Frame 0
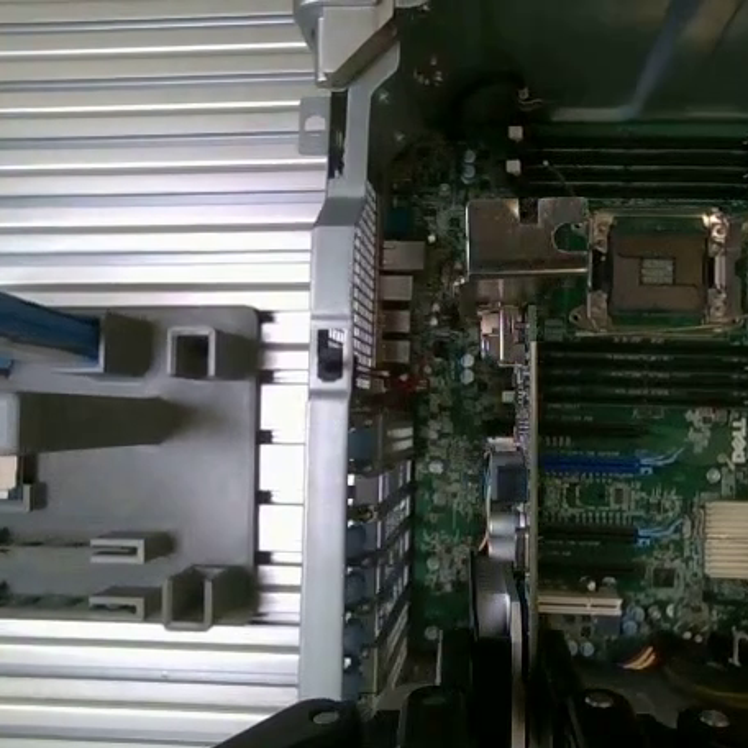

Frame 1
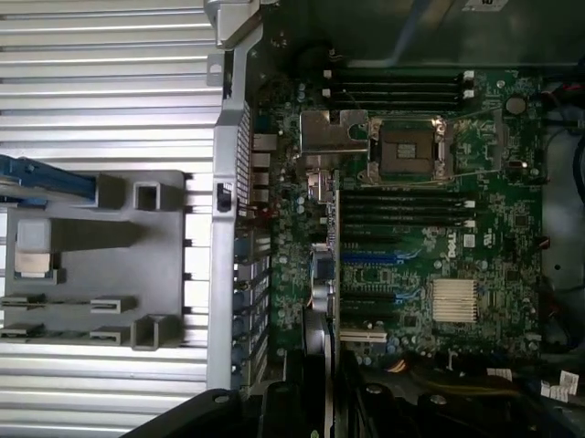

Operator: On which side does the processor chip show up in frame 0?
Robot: right
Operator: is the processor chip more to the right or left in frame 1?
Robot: right
